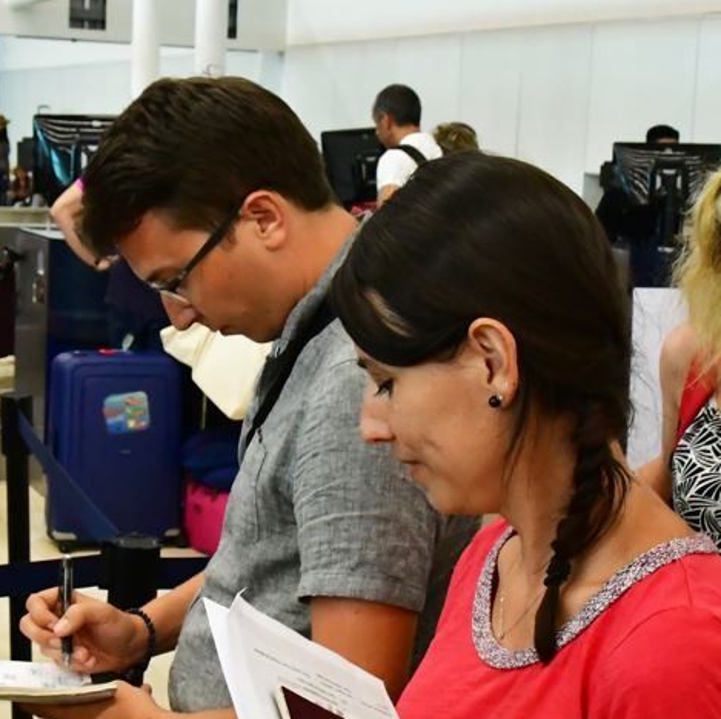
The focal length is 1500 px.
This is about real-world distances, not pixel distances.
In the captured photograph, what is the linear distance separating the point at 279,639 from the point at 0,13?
46.4ft

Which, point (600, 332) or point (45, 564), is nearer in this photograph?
point (600, 332)

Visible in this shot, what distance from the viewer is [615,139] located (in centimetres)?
1109

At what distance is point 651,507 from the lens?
52.0 inches

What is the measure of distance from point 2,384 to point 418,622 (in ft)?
23.1

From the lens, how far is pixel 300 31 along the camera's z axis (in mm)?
16174

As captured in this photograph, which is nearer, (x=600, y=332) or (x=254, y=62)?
(x=600, y=332)

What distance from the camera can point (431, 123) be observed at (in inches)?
537

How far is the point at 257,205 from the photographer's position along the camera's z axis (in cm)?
168

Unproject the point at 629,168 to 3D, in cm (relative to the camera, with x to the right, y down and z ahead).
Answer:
(142, -102, 795)

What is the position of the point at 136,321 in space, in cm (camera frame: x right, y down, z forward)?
(-105, -18, 699)

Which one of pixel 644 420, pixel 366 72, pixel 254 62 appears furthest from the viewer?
pixel 254 62

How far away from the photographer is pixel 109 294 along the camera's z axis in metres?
6.35

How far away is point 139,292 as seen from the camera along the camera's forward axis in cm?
634

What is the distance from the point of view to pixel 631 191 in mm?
7935

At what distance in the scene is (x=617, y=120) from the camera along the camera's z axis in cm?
1103

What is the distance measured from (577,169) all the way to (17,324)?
5420 mm

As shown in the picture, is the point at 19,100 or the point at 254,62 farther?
the point at 19,100

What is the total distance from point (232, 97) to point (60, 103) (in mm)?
21234

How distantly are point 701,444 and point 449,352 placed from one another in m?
0.90

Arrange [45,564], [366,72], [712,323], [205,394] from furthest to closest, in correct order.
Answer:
1. [366,72]
2. [205,394]
3. [45,564]
4. [712,323]

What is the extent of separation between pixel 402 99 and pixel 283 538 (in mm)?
6672

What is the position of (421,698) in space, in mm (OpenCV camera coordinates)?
(56, 311, 1395)
